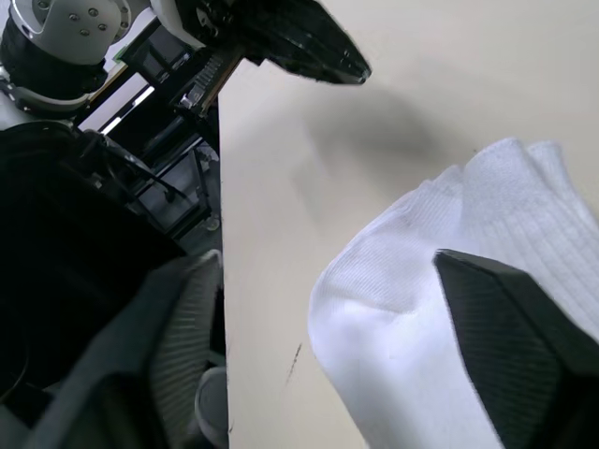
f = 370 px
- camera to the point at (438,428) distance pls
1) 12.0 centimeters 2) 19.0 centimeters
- 1) 12.0 centimeters
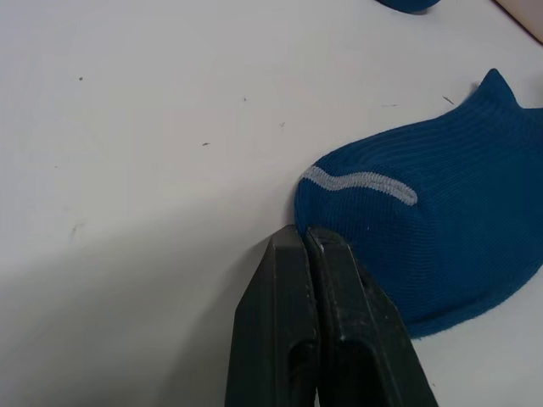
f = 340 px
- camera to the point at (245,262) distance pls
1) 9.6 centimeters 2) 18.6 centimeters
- 1) 9.6 centimeters
